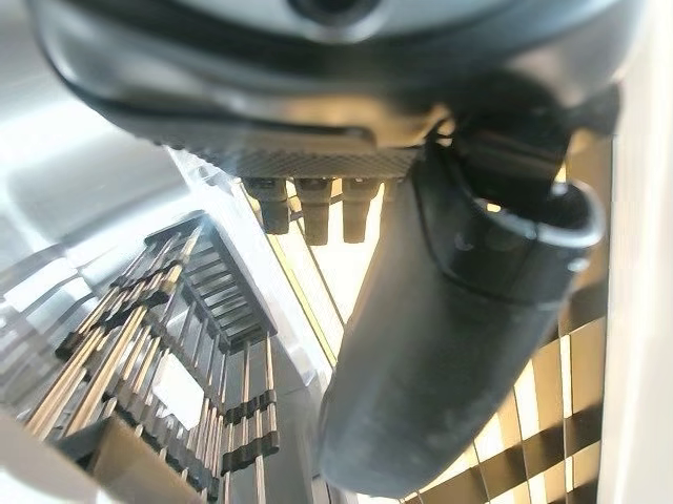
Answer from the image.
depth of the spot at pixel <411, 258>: 5.2 cm.
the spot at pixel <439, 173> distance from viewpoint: 5.0 cm.
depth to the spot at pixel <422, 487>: 7.9 cm.
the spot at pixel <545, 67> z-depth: 4.9 cm.
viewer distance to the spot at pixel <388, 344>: 6.0 cm.
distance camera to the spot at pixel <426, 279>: 5.1 cm.
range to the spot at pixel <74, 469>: 8.2 cm.
